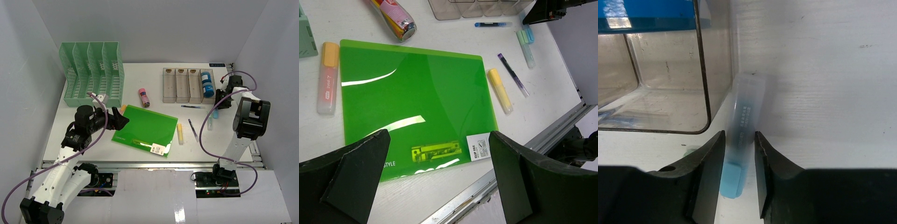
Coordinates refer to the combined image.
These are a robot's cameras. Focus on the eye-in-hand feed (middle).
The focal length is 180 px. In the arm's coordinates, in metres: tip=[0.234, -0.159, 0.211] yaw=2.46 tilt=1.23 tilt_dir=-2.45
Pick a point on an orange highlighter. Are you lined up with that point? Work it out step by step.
Orange highlighter: pixel (328, 77)
Going straight down, the gripper lands at: (389, 152)
Gap right in the image: about -0.107 m
Gap up in the image: about 0.109 m
Image right, in the arm's axes = (cos(yaw), sin(yaw)) = (cos(2.46), sin(2.46)) = (-0.777, 0.630)
Image up, in the arm's axes = (-sin(yaw), cos(yaw)) = (-0.630, -0.777)
Move = gap right * image right + gap up * image up = -0.107 * (-0.777, 0.630) + 0.109 * (-0.630, -0.777) = (0.014, -0.152) m
Goal = tip + move = (0.234, -0.159) + (0.014, -0.152) = (0.248, -0.311) m
Length of the move = sqrt(0.014^2 + (-0.152)^2) = 0.153 m
Lined up (within 0.02 m)? 0.153 >= 0.02, so no
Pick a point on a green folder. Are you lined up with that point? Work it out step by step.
Green folder: pixel (416, 93)
Going straight down, the gripper lands at: (389, 152)
Gap right in the image: about 0.040 m
Gap up in the image: about 0.115 m
Image right, in the arm's axes = (cos(yaw), sin(yaw)) = (cos(2.46), sin(2.46)) = (-0.777, 0.630)
Image up, in the arm's axes = (-sin(yaw), cos(yaw)) = (-0.630, -0.777)
Move = gap right * image right + gap up * image up = 0.040 * (-0.777, 0.630) + 0.115 * (-0.630, -0.777) = (-0.104, -0.064) m
Goal = tip + move = (0.234, -0.159) + (-0.104, -0.064) = (0.130, -0.223) m
Length of the move = sqrt((-0.104)^2 + (-0.064)^2) = 0.122 m
Lined up (within 0.02 m)? 0.122 >= 0.02, so no
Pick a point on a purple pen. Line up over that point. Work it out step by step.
Purple pen: pixel (513, 74)
Going straight down, the gripper lands at: (389, 152)
Gap right in the image: about 0.306 m
Gap up in the image: about 0.219 m
Image right, in the arm's axes = (cos(yaw), sin(yaw)) = (cos(2.46), sin(2.46)) = (-0.777, 0.630)
Image up, in the arm's axes = (-sin(yaw), cos(yaw)) = (-0.630, -0.777)
Move = gap right * image right + gap up * image up = 0.306 * (-0.777, 0.630) + 0.219 * (-0.630, -0.777) = (-0.376, 0.023) m
Goal = tip + move = (0.234, -0.159) + (-0.376, 0.023) = (-0.142, -0.136) m
Length of the move = sqrt((-0.376)^2 + 0.023^2) = 0.377 m
Lined up already (within 0.02 m)? 0.377 >= 0.02, so no
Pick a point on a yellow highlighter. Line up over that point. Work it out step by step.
Yellow highlighter: pixel (501, 91)
Going straight down, the gripper lands at: (389, 152)
Gap right in the image: about 0.251 m
Gap up in the image: about 0.157 m
Image right, in the arm's axes = (cos(yaw), sin(yaw)) = (cos(2.46), sin(2.46)) = (-0.777, 0.630)
Image up, in the arm's axes = (-sin(yaw), cos(yaw)) = (-0.630, -0.777)
Move = gap right * image right + gap up * image up = 0.251 * (-0.777, 0.630) + 0.157 * (-0.630, -0.777) = (-0.294, 0.036) m
Goal = tip + move = (0.234, -0.159) + (-0.294, 0.036) = (-0.060, -0.123) m
Length of the move = sqrt((-0.294)^2 + 0.036^2) = 0.296 m
Lined up already (within 0.02 m)? 0.296 >= 0.02, so no
